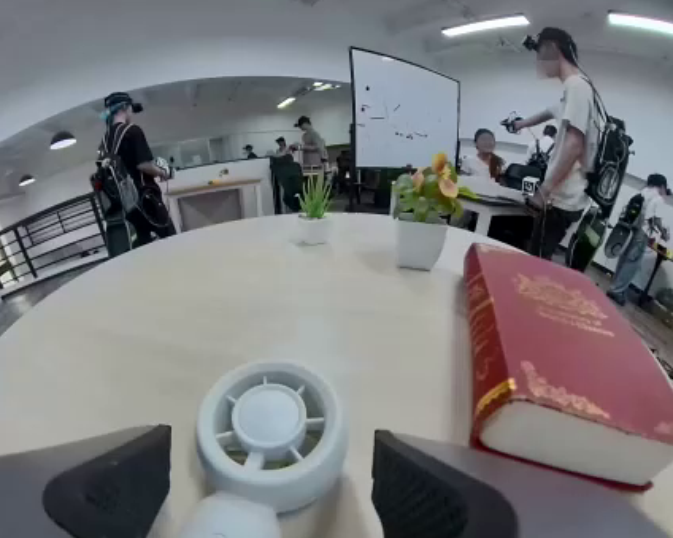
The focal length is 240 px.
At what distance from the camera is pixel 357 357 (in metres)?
0.188

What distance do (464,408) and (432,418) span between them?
0.087 ft

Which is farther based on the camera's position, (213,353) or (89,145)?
(89,145)

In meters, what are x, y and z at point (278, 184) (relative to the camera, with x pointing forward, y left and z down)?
(3.610, 0.843, -1.317)

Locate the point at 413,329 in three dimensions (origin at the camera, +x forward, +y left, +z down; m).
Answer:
(0.229, -0.075, 0.056)

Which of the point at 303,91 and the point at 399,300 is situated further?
the point at 303,91

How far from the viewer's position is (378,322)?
0.235 meters

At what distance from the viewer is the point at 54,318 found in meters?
0.196

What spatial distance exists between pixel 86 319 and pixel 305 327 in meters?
0.297

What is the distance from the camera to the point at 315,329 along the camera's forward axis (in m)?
0.220

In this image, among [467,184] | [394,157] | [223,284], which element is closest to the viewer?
[223,284]

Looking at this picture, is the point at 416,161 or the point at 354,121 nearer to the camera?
the point at 354,121

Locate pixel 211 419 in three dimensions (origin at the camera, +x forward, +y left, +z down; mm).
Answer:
(77, 50, 62)

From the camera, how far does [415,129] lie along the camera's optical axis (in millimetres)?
2007

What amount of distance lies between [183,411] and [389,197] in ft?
8.602

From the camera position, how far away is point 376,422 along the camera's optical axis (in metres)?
0.135

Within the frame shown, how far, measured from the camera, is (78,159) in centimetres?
280.2

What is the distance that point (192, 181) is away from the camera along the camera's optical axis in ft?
9.166

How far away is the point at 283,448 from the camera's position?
0.245ft

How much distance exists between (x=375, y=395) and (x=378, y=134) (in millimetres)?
2068

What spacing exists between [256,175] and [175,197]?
1523 mm

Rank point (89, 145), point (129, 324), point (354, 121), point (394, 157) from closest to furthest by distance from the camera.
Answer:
1. point (129, 324)
2. point (354, 121)
3. point (394, 157)
4. point (89, 145)

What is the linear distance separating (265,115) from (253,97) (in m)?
0.445
